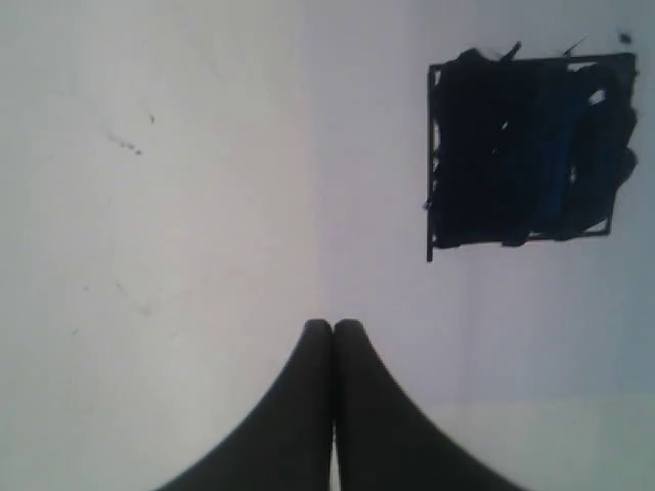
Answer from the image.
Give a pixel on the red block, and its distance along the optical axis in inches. no red block visible
What depth would a depth sensor at the camera report for the surface at [86, 232] in inches? 8.7
Looking at this photo, what's the depth of the surface at [597, 323] in inches? 9.8
Find the drawn square. Give the pixel, then the depth in inches. [528, 153], 8.4 inches
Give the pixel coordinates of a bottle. no bottle in view
